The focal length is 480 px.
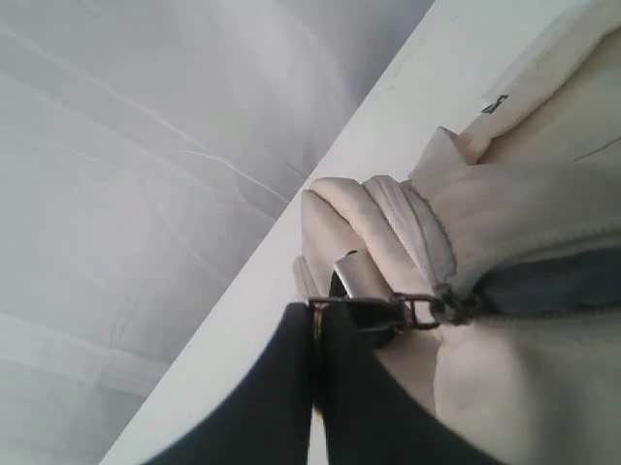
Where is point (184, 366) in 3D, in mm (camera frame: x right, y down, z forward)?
(-162, 205, 630)

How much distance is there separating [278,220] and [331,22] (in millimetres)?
264

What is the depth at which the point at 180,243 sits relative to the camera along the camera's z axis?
25.25 inches

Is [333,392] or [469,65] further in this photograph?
[469,65]

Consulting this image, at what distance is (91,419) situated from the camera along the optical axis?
0.69 m

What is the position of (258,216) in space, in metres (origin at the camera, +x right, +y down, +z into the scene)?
(-0.071, 0.008, 0.675)

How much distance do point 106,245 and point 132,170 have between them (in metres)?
0.10

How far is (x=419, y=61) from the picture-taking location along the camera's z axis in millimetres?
573

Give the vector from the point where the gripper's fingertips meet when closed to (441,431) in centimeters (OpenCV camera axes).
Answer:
(1.7, -0.1, -5.3)

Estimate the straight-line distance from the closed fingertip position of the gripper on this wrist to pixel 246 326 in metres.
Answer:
0.46

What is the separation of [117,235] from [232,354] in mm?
208

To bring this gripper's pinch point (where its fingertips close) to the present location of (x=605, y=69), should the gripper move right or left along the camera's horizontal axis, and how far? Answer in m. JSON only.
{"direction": "right", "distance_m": 0.188}

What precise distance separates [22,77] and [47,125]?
5.3 cm

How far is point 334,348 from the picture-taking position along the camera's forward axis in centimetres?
9.3

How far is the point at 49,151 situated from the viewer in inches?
21.02

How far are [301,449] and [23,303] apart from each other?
630mm

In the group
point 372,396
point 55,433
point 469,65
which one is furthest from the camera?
point 55,433

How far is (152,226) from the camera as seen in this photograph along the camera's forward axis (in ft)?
2.02

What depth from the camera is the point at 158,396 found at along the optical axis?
0.65m

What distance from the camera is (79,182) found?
55.9cm

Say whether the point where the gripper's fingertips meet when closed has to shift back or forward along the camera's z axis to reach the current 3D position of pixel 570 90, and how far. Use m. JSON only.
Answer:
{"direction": "forward", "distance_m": 0.203}

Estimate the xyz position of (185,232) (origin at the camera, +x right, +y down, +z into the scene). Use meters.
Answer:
(-0.164, 0.028, 0.638)

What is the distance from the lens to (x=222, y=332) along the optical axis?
0.60m

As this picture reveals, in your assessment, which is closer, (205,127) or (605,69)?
(605,69)

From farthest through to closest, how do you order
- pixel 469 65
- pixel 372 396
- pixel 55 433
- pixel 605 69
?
pixel 55 433, pixel 469 65, pixel 605 69, pixel 372 396

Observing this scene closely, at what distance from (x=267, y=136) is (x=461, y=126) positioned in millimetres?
276

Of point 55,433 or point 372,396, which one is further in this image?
point 55,433
